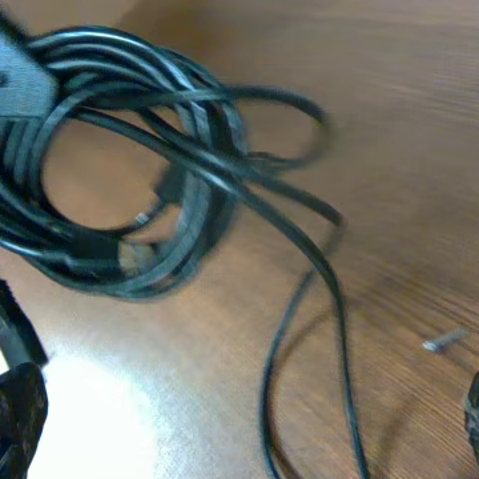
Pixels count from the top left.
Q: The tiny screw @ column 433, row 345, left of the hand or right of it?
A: Right.
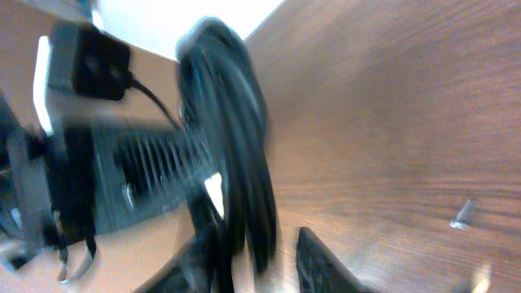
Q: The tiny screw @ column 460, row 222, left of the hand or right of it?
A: Right.
